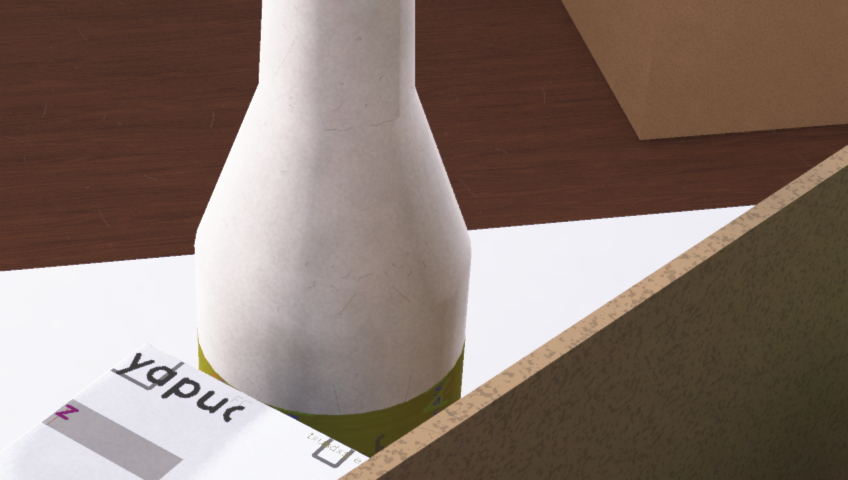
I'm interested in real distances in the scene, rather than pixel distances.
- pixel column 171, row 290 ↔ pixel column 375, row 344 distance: 23.9 centimeters
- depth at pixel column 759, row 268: 35.3 centimeters
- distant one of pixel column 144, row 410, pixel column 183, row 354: Pixel column 183, row 354
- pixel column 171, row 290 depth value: 59.3 centimeters
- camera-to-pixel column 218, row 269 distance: 37.0 centimeters
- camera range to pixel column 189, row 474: 33.7 centimeters
